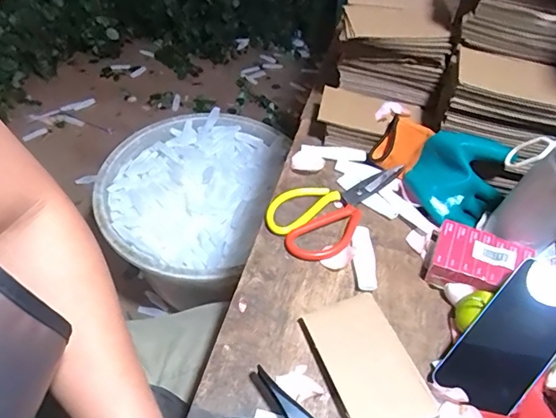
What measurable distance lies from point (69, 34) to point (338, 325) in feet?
7.378

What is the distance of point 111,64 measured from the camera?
230.1 centimetres

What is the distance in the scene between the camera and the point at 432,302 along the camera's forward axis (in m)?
0.509

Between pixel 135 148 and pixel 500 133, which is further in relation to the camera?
pixel 135 148

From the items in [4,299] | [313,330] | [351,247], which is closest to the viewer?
[4,299]

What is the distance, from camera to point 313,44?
7.848ft

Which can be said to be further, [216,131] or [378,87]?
[216,131]

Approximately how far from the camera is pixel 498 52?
60.7cm

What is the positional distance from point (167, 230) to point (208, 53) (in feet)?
4.963

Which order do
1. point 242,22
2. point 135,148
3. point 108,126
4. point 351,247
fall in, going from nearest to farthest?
point 351,247, point 135,148, point 108,126, point 242,22

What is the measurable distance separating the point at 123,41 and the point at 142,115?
52.4cm

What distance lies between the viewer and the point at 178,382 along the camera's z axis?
1.622 ft

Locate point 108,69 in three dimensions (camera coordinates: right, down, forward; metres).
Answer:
(-0.797, -0.654, 2.260)

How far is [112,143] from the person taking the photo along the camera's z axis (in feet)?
6.439

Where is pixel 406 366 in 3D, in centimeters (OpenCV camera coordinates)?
(12.6, 15.4, 43.6)

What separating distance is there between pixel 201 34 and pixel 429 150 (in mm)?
1992

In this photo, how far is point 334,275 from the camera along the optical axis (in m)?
0.525

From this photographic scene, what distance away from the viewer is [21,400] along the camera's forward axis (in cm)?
23.1

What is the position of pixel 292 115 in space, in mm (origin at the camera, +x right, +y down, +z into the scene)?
(66, -400, 2015)

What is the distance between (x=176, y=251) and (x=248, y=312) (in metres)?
0.617

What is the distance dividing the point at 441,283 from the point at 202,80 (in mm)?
1892

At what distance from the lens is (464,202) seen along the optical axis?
0.573 meters
